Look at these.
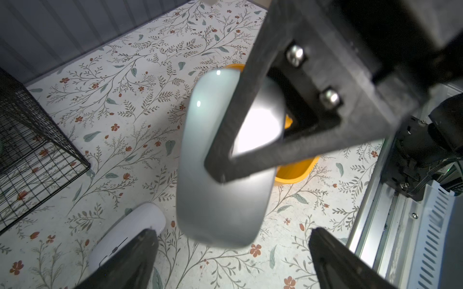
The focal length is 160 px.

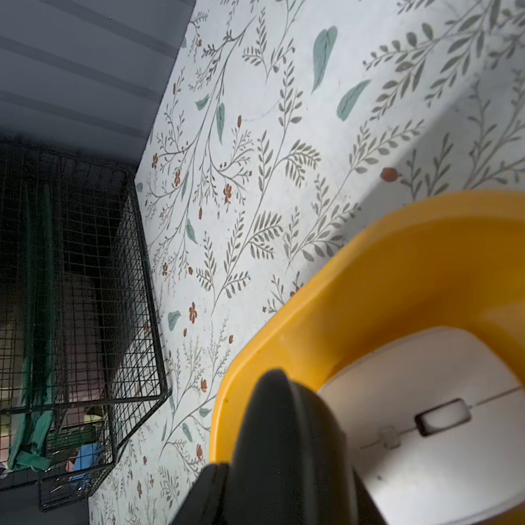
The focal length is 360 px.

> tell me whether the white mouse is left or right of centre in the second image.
right
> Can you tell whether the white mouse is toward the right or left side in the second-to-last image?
left
